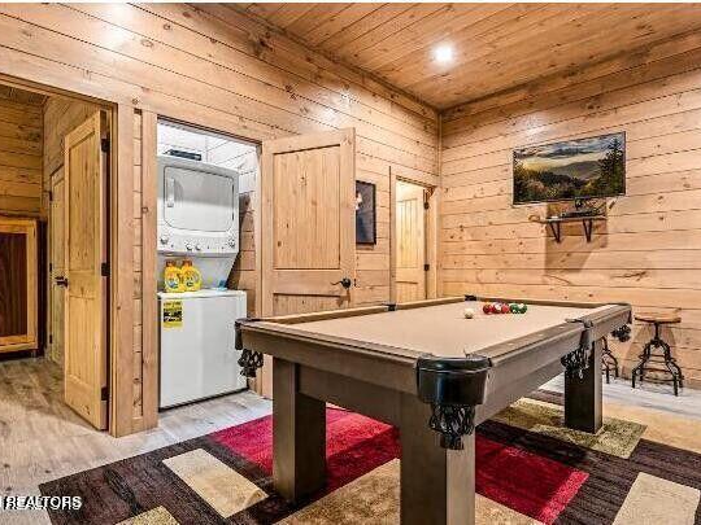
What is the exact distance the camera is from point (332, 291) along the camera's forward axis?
315 cm

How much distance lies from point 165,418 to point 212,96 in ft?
7.45

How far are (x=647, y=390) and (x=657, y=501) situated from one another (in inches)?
77.9

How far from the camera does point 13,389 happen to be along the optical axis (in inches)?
141

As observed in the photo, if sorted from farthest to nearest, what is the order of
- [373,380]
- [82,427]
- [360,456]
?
1. [82,427]
2. [360,456]
3. [373,380]

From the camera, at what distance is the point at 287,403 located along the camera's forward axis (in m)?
1.86

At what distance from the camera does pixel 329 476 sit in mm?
2059

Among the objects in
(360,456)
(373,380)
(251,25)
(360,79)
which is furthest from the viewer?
(360,79)

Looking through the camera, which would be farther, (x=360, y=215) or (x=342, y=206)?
(x=360, y=215)

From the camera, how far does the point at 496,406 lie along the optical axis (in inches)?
60.0

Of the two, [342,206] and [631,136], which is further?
[631,136]

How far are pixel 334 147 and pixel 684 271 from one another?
10.1ft

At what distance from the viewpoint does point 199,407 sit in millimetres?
3178

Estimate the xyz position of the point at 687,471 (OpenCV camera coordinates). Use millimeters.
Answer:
(1646, 1021, 2040)

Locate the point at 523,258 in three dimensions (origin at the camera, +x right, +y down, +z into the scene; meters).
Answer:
(1.82, -0.04, 4.45)

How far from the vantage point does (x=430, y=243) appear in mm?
5214

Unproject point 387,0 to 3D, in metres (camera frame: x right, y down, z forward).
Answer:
(0.27, -1.91, 3.12)

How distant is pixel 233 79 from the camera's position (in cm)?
321

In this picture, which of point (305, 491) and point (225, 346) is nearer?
point (305, 491)

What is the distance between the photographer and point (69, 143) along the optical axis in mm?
3262

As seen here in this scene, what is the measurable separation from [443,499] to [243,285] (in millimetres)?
2840

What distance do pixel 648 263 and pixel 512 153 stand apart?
1.72m

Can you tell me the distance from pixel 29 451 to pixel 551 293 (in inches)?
168
